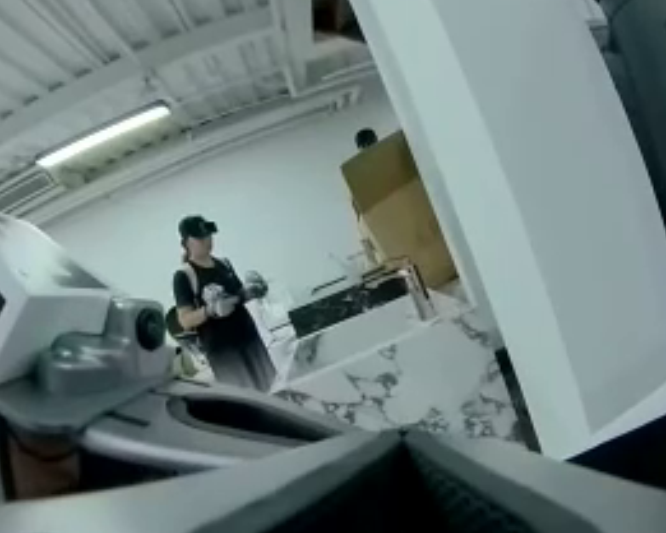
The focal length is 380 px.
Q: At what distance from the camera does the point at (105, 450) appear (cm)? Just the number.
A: 9.9
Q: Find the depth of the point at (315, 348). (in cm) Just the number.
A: 118.2
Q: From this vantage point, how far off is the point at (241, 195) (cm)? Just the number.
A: 384.9
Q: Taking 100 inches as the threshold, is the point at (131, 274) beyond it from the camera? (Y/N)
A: Y
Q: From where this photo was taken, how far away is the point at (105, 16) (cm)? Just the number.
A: 218.2
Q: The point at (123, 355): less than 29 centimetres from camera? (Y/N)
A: Y
